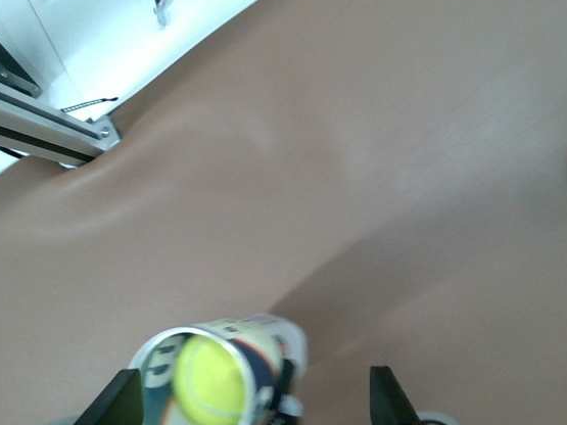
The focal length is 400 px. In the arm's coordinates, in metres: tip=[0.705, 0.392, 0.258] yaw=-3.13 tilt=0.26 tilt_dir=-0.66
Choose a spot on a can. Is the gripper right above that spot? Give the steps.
Can: at (271, 341)
Spot straight below the gripper: (319, 297)
Offset right in the picture ≈ -0.019 m
Offset up in the picture ≈ -0.014 m
Picture right, in the arm's axes = (cos(yaw), sin(yaw)) = (cos(-3.13), sin(-3.13)) = (-1.000, -0.012)
Picture up, in the arm's axes = (-sin(yaw), cos(yaw)) = (0.012, -1.000)
Move = offset right × picture right + offset up × picture up = -0.019 × (-1.000, -0.012) + (-0.014) × (0.012, -1.000) = (0.019, 0.014) m
Goal = tip + move = (0.705, 0.392) + (0.019, 0.014) = (0.724, 0.406) m
Length of the move = √(0.019² + 0.014²) = 0.024 m
Lined up (within 0.02 m)? 0.024 ≥ 0.02, so no
